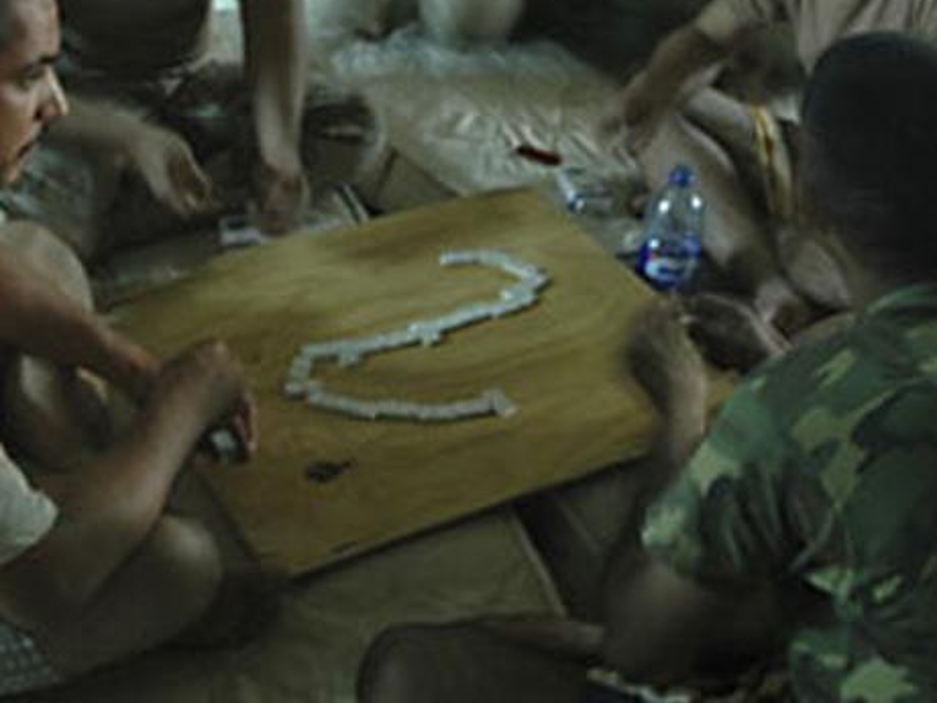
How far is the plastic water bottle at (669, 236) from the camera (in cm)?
241.6
